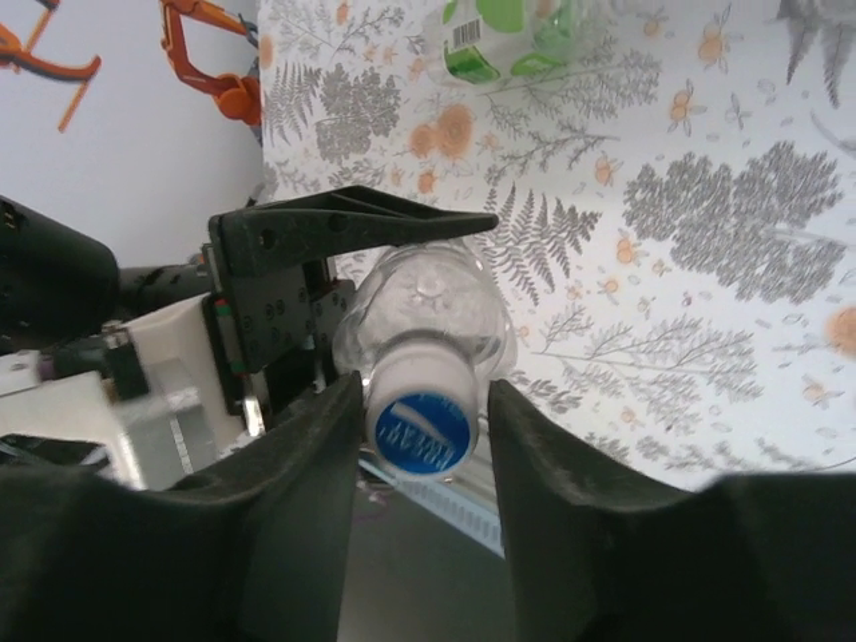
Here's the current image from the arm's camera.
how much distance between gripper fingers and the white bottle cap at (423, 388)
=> approximately 21 mm
